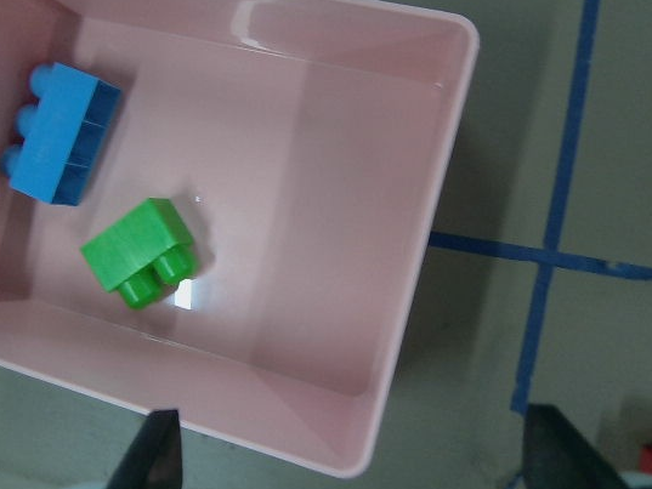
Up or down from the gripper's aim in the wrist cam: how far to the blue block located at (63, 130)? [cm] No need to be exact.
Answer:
About 10 cm up.
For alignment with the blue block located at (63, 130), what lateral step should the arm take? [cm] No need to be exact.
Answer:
18 cm left, roughly.
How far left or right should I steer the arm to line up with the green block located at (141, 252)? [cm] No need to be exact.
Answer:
About 12 cm left, I think.
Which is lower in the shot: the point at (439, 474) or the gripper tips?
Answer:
The point at (439, 474) is lower in the shot.
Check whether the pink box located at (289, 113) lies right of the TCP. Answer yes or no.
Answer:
No.
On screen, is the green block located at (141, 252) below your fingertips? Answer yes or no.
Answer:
No.
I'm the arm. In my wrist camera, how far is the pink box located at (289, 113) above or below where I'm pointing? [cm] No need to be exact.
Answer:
Offset is 11 cm up.
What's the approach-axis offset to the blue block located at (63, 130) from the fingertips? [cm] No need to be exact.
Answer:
Looks like 23 cm.
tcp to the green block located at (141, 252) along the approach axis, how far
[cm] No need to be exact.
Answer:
Something like 21 cm.
